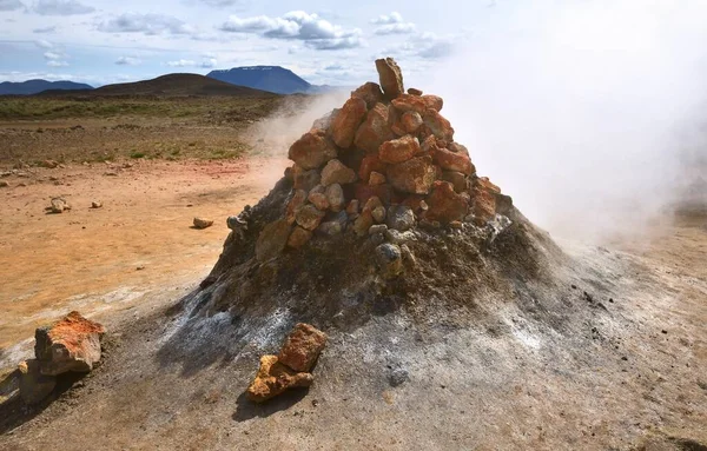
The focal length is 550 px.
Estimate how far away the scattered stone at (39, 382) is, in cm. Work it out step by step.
Opposite edges: (31, 359), (31, 405)
Real size ≈ 32.5 cm
Size in pixels = 405 - 359 = 46 px
Distance from the camera = focal length * real size / size in pixels = 550 * 32.5 / 46 = 388.6 cm
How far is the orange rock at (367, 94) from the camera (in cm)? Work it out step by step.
Opposite edges: (351, 97), (374, 82)
Real size ≈ 23.3 cm
Size in pixels = sqrt((374 - 351)^2 + (97 - 82)^2) = 27 px
Distance from the camera = focal length * real size / size in pixels = 550 * 23.3 / 27 = 474.6 cm
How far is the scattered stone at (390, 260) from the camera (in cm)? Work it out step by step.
Opposite edges: (388, 242), (388, 279)
Real size ≈ 25.7 cm
Size in pixels = 279 - 242 = 37 px
Distance from the camera = focal length * real size / size in pixels = 550 * 25.7 / 37 = 382.0 cm
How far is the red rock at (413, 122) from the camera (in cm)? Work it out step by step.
Opposite edges: (400, 122), (423, 122)
Real size ≈ 18.4 cm
Size in pixels = 423 - 400 = 23 px
Distance from the camera = focal length * real size / size in pixels = 550 * 18.4 / 23 = 440.0 cm
